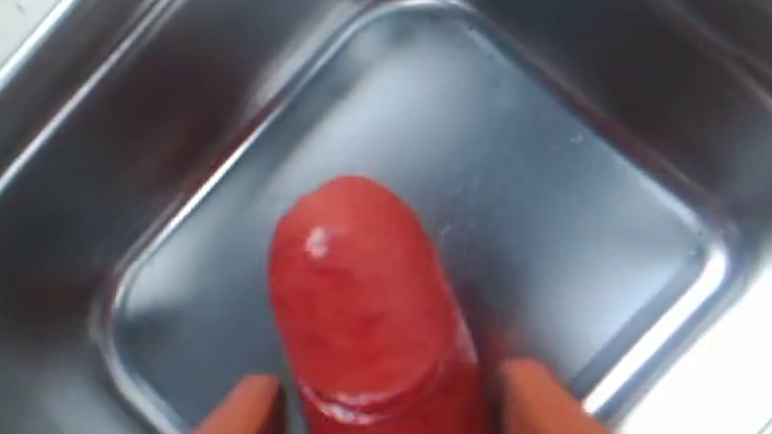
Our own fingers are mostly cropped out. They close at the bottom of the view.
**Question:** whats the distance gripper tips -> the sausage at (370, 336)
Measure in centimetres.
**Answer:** 3

